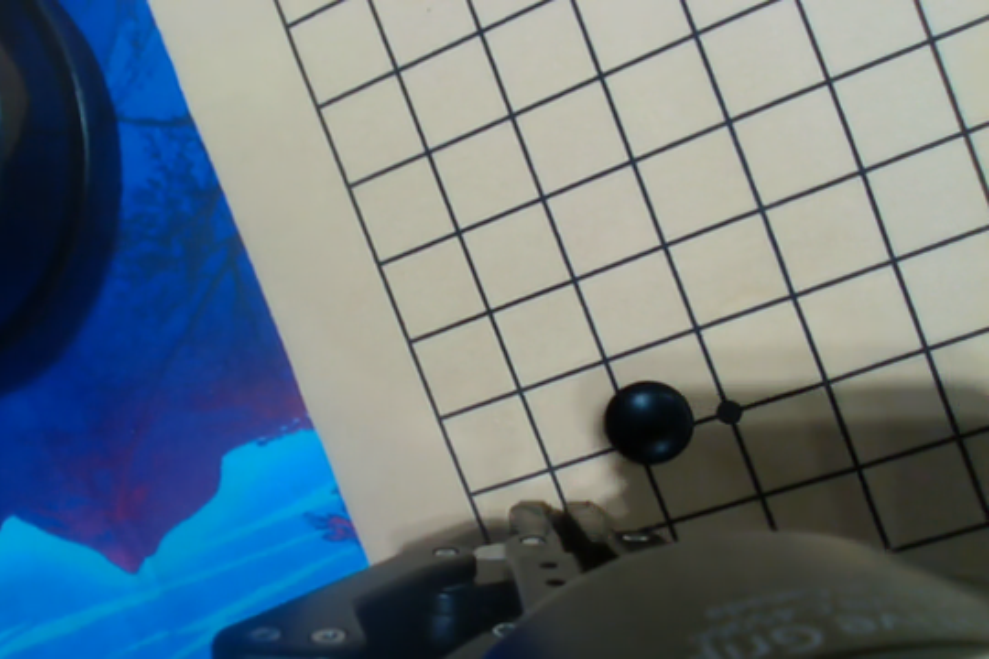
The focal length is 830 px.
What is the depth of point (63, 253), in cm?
22.7
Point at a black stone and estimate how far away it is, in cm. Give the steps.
Position in the image: (649, 421)
Edge pixels: (605, 423), (693, 423)
Apparent span = 693 - 605 = 88 px
Physical span: about 2.2 cm
Depth = focal length * physical span / apparent span = 830 * 2.2 / 88 = 20.8 cm
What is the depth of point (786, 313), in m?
0.20
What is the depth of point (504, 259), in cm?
21.8
